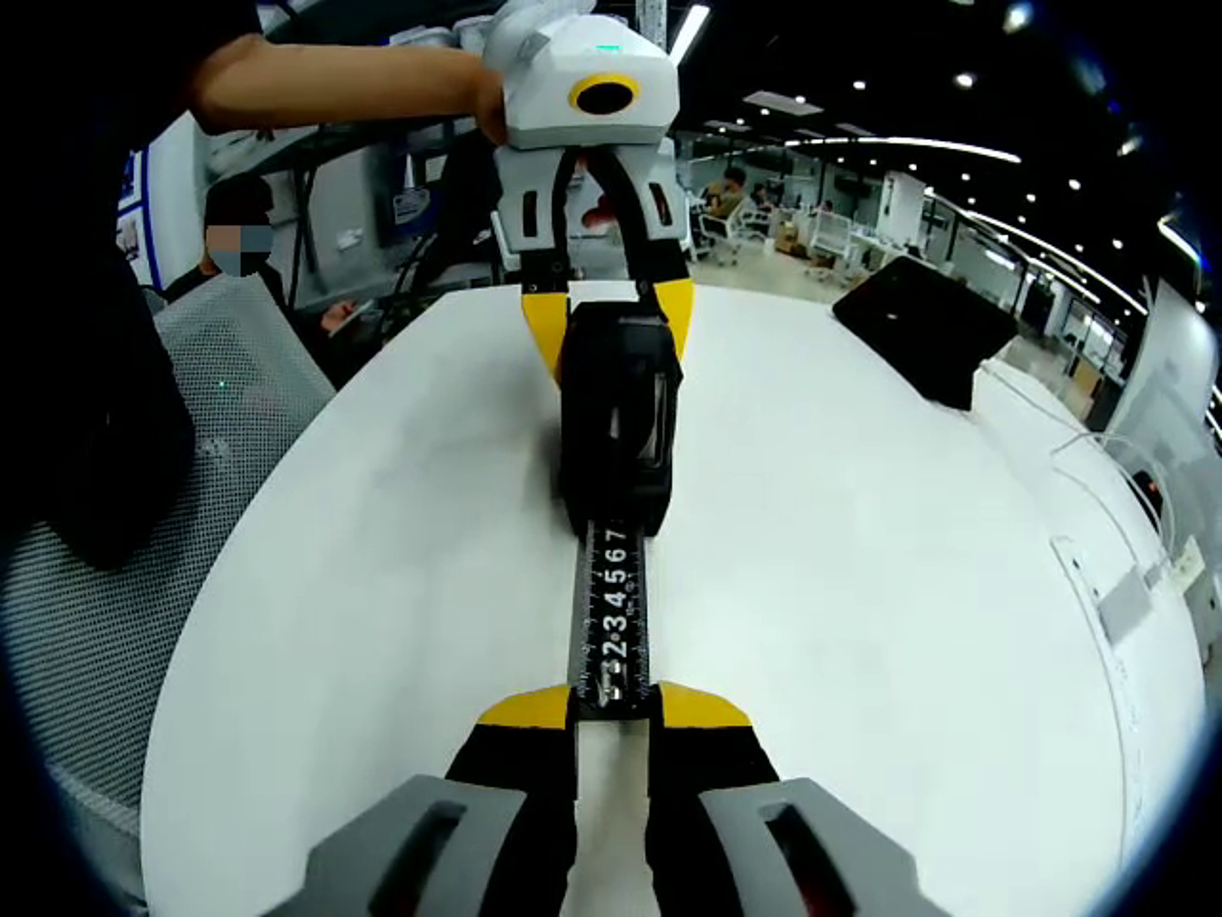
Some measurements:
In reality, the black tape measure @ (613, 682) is 22 mm wide.
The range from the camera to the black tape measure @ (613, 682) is 118 mm.
